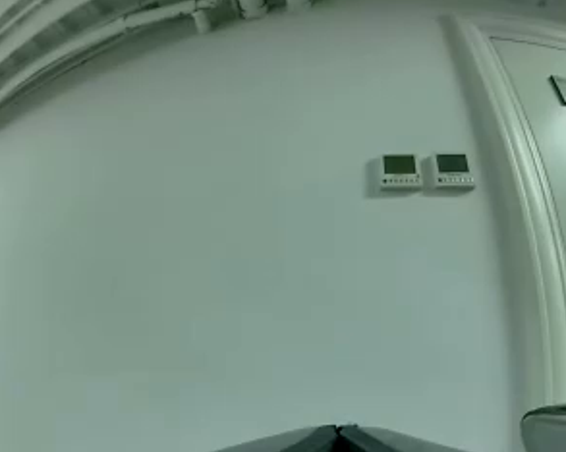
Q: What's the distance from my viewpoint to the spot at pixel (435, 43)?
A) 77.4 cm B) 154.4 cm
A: A
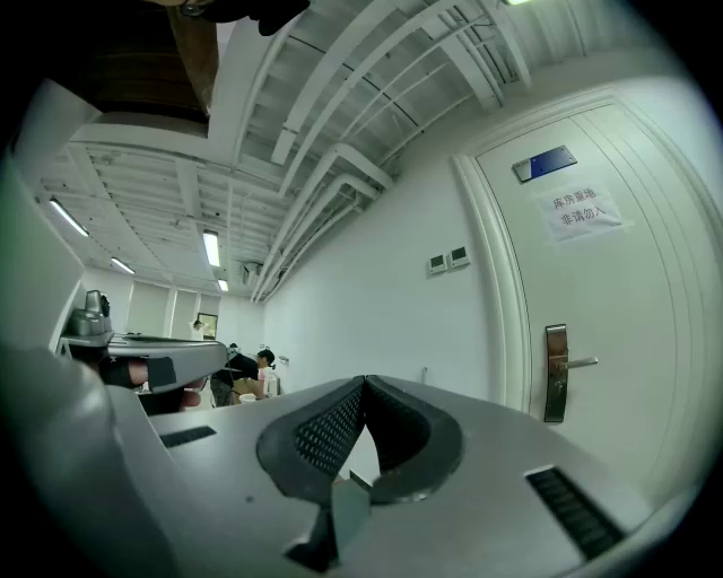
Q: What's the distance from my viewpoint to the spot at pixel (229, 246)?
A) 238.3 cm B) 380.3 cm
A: A
